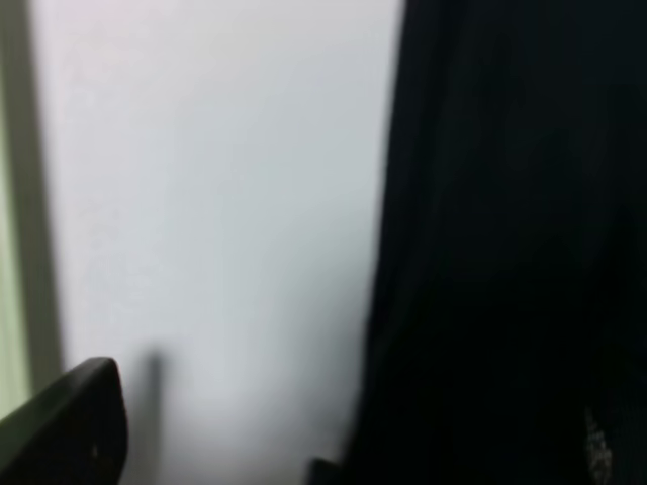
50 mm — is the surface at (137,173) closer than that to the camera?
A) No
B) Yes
A) No

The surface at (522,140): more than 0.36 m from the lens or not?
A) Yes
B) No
B) No

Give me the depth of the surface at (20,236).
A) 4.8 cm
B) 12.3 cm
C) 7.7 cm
B) 12.3 cm

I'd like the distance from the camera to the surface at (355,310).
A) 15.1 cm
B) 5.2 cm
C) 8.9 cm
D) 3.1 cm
A) 15.1 cm

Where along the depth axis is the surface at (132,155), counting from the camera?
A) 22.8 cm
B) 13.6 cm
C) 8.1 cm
B) 13.6 cm

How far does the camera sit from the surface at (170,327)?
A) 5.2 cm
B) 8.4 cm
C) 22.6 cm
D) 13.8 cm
D) 13.8 cm

